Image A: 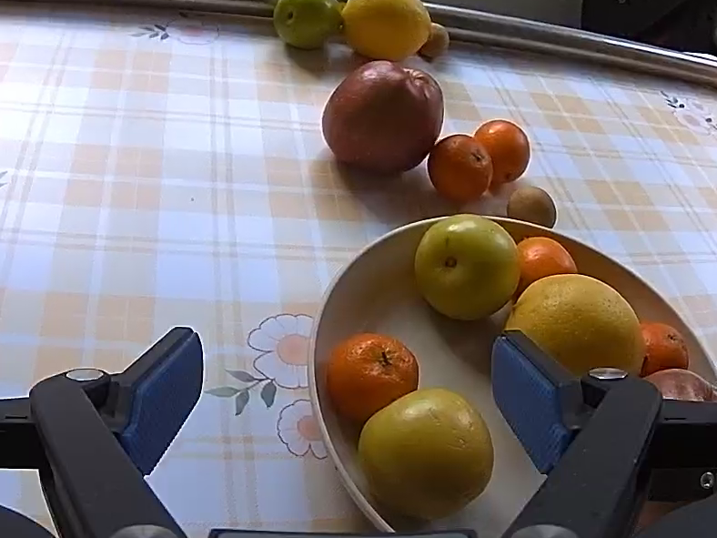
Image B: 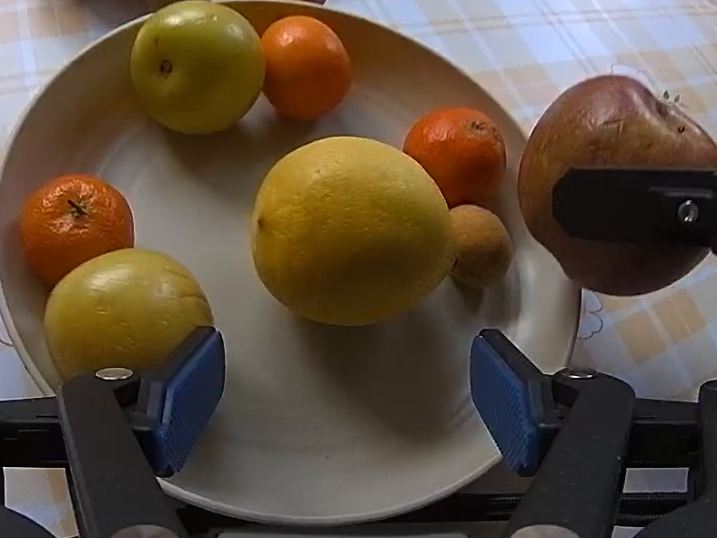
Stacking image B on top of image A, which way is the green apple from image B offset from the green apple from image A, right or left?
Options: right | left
left
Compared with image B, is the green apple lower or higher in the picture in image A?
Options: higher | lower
lower
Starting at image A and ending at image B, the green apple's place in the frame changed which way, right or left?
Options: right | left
left
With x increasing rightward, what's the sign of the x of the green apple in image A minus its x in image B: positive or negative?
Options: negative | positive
positive
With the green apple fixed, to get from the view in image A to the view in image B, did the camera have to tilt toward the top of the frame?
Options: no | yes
no
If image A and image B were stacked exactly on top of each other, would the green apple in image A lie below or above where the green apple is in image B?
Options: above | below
below
